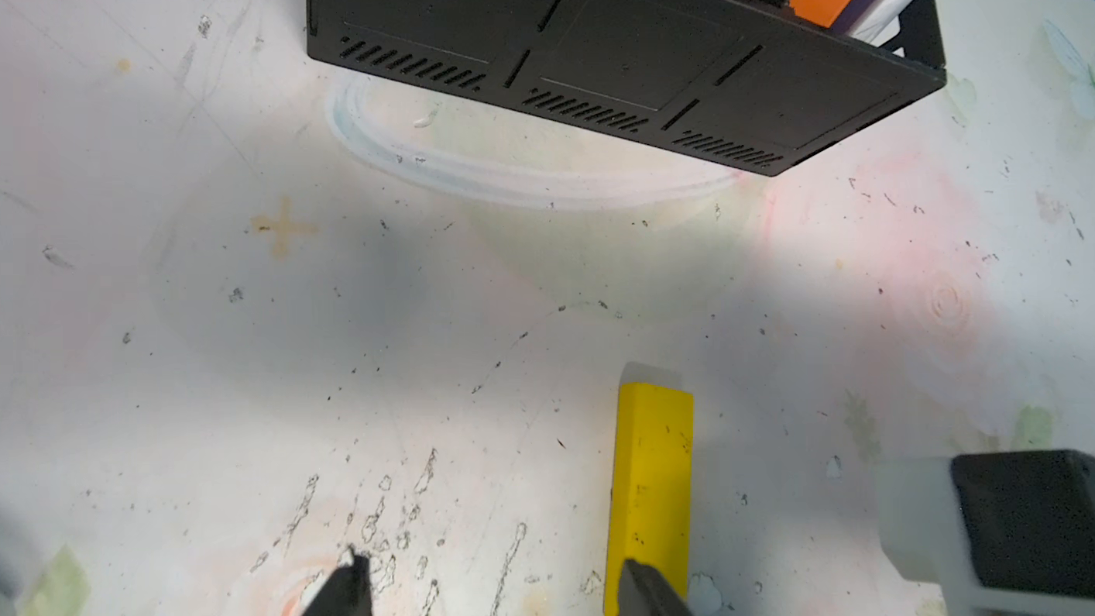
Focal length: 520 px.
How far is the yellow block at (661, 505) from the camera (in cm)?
21.7
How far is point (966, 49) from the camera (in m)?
0.385
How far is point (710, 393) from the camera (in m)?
0.250
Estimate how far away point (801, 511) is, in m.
0.252
